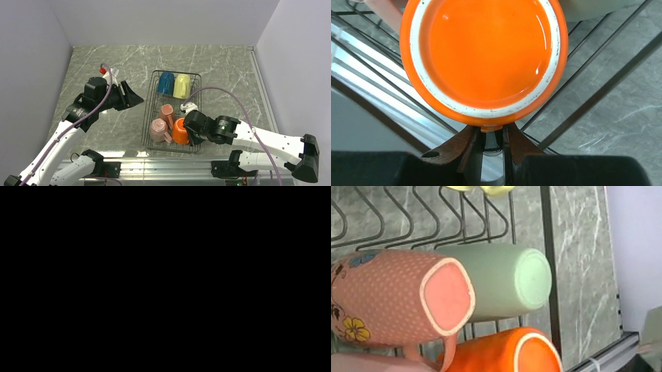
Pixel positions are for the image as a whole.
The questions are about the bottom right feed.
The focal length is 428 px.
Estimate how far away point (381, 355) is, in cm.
32.7
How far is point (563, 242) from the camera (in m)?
0.63
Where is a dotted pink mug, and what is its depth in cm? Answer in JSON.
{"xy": [394, 297], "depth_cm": 28.5}
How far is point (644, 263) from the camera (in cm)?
76.2
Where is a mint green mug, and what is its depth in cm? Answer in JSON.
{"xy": [499, 282], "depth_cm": 34.6}
